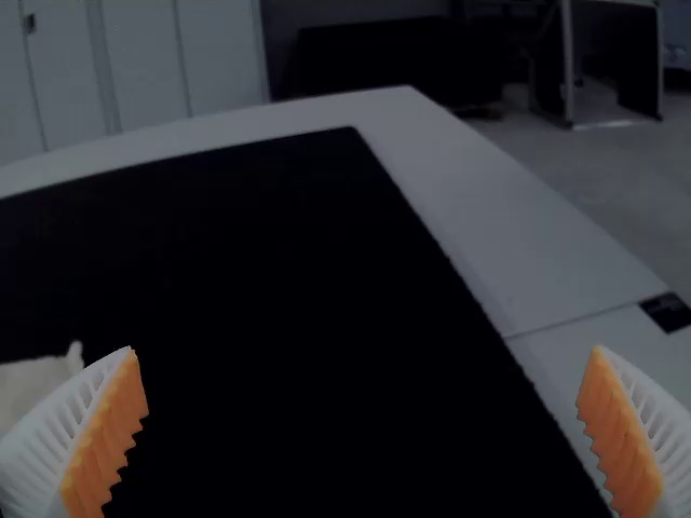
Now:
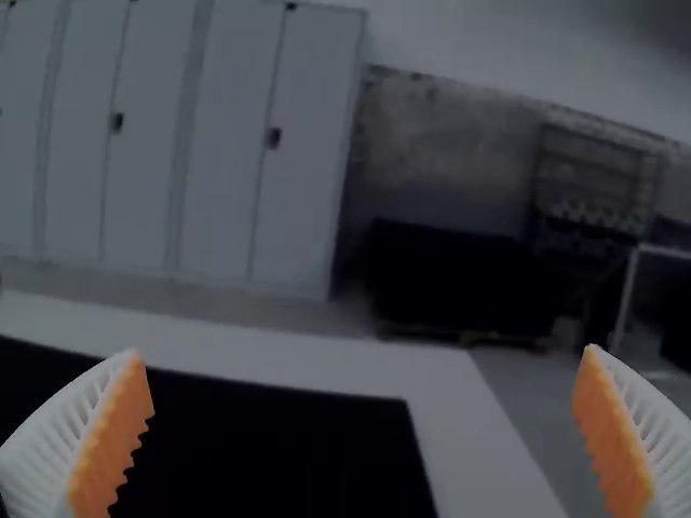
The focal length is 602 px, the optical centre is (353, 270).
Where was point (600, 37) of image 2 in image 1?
out of view
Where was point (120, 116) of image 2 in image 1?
[31, 16]
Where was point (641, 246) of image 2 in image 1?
out of view
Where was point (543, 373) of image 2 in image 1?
[504, 134]
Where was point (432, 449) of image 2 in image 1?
[394, 156]
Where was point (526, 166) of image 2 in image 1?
out of view
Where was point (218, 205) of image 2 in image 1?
[143, 59]
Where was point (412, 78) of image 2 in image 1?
out of view
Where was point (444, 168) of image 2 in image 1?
out of view
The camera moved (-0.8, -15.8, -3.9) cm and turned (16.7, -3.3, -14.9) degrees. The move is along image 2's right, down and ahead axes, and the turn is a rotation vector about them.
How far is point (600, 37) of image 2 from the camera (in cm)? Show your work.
Same point in image 1: out of view, so can't triangulate
Depth ≈ 363.6 cm
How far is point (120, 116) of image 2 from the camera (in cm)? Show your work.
Same point in image 1: (31, 16)
Lens distortion: too large to triangulate
Depth ≈ 327.0 cm
